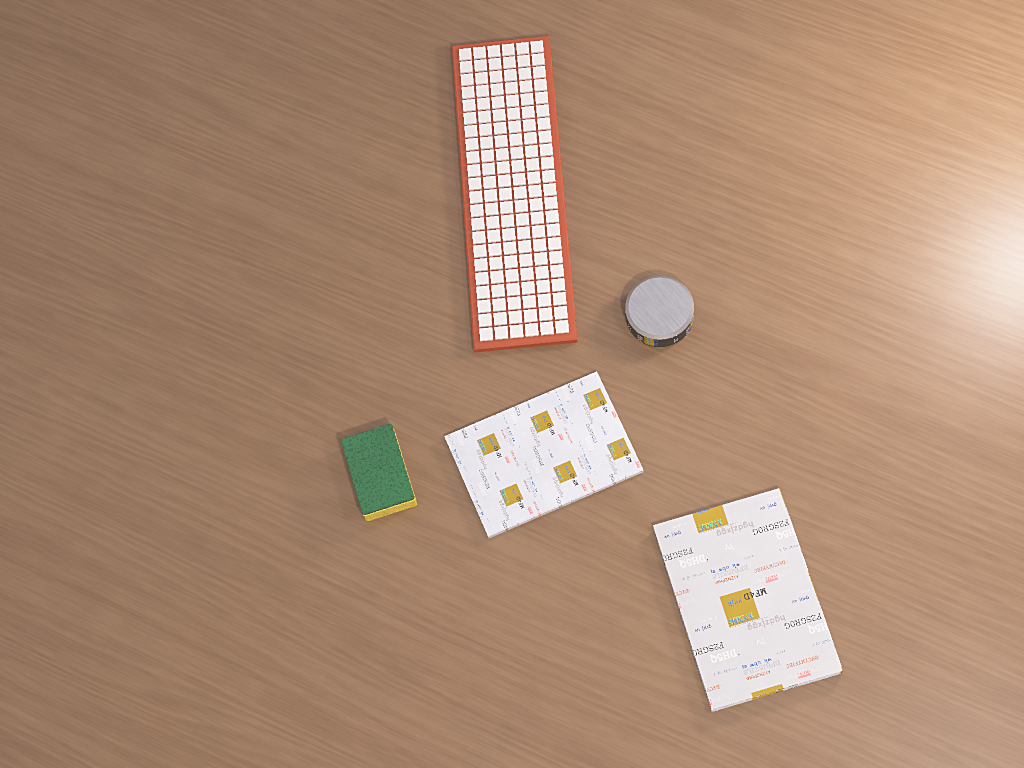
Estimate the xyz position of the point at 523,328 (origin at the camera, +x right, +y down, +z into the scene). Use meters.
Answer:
(0.014, -0.069, 2.538)

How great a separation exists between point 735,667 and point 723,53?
2.690 ft

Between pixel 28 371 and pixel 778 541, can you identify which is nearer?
pixel 778 541

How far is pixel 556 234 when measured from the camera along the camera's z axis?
257.6cm

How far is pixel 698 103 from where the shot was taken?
8.675 feet

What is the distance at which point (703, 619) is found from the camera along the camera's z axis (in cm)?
239.1

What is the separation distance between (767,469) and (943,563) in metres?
0.236

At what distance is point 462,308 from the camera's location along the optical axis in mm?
2569

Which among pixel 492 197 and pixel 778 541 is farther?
pixel 492 197

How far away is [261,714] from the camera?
2.407 meters

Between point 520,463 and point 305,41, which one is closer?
point 520,463

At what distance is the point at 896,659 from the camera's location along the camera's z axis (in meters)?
2.371

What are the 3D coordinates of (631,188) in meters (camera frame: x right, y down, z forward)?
(0.153, -0.251, 2.609)

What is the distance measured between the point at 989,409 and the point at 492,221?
0.660m

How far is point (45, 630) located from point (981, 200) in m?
1.277

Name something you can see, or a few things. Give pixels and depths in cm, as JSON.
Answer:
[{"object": "book", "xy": [747, 600], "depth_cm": 239.4}]

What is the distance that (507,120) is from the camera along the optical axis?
264.1 centimetres

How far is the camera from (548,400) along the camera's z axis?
2507 mm
